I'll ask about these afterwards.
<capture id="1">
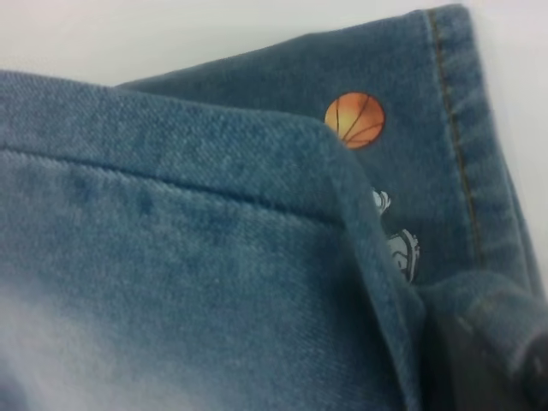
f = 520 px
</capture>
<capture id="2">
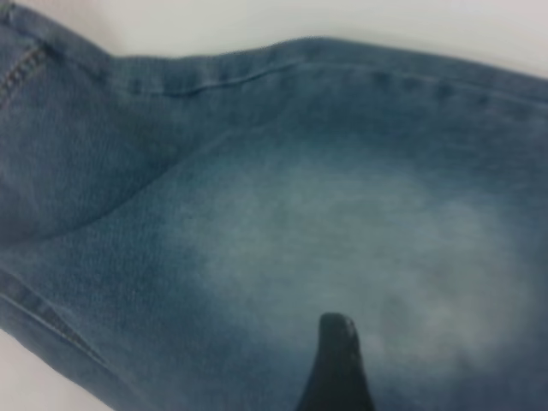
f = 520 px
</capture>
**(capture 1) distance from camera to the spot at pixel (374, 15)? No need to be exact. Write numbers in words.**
Thirty centimetres.

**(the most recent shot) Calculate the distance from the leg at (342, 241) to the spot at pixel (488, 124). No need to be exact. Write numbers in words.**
Eight centimetres.

